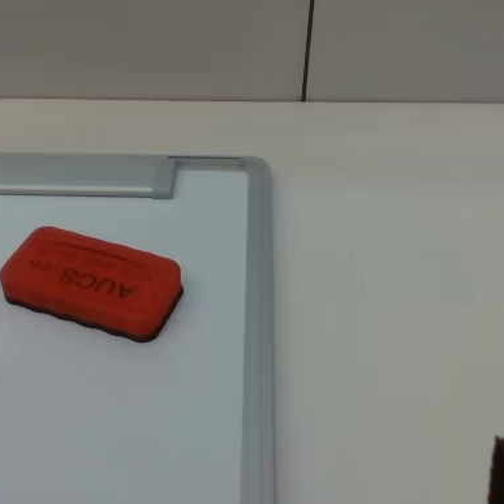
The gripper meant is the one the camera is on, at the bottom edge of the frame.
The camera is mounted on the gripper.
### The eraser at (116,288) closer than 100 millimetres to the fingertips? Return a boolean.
False

